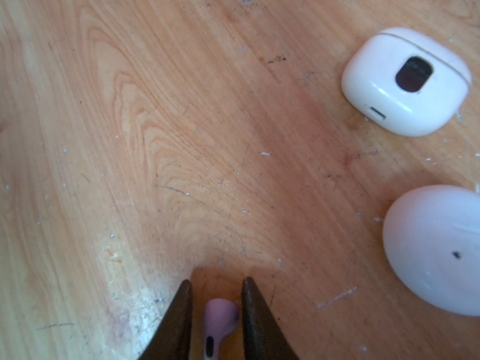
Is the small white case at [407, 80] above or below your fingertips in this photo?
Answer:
In the photo, the small white case at [407, 80] is above the fingertips.
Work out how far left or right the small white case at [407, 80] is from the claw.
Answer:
For the small white case at [407, 80]: 9.2 cm to the right.
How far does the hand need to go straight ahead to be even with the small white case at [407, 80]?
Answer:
Roughly 4.2 cm.
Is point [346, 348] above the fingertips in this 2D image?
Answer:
No.
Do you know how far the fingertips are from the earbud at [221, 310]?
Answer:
Estimated at 0.9 cm.
